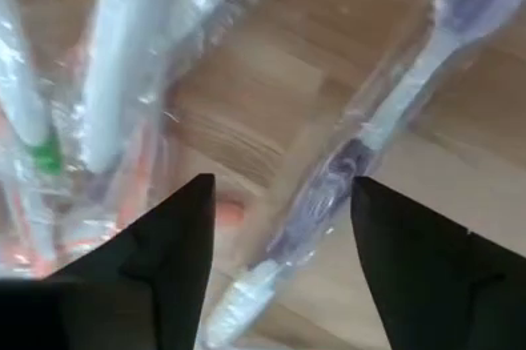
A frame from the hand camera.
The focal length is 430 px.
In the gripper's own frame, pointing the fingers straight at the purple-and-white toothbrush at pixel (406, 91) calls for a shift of 1 in right and 1 in up.
